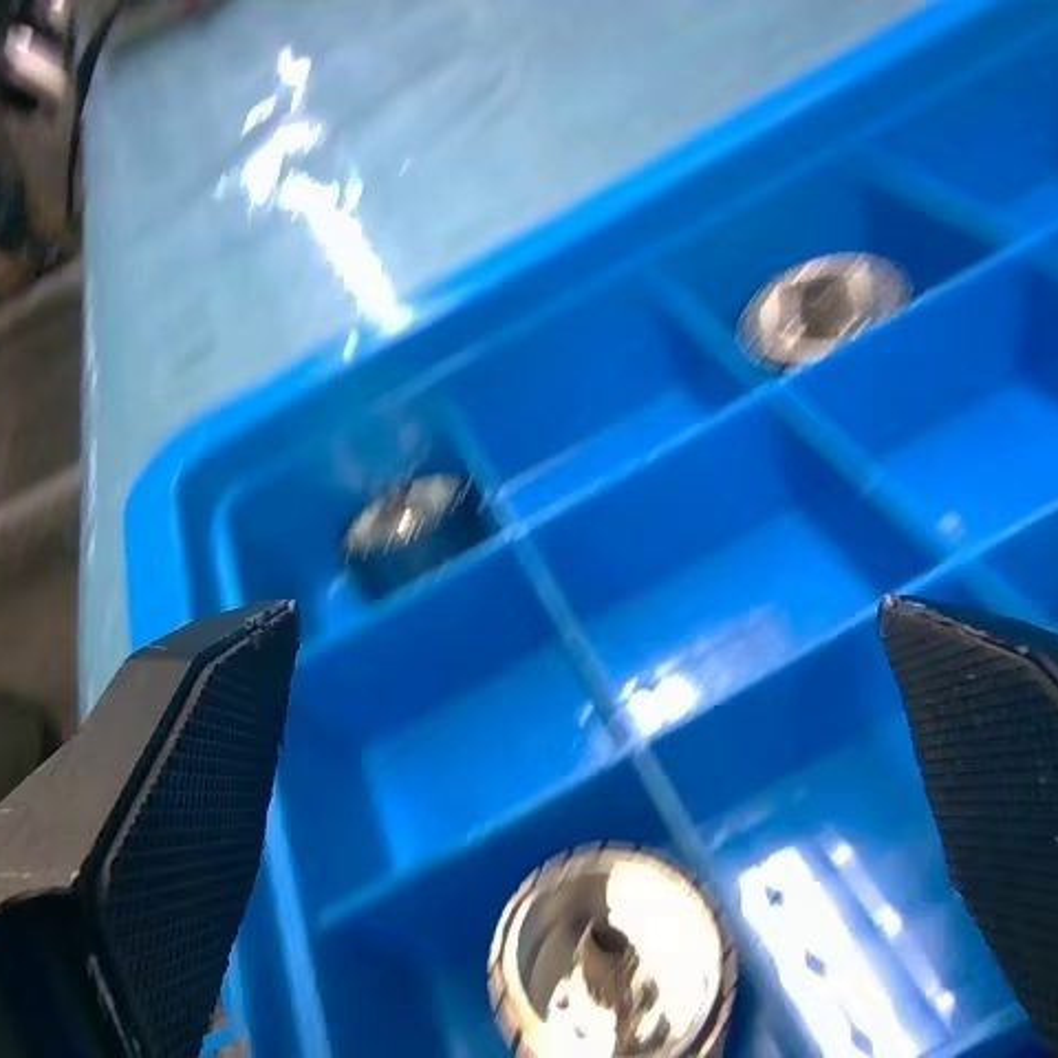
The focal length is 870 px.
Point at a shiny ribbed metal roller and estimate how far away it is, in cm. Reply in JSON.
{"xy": [613, 959], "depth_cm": 12.6}
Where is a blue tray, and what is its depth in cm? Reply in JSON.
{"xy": [646, 666], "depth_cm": 17.2}
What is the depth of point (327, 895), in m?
0.132
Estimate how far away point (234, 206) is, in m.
0.399
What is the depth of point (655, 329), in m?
0.200
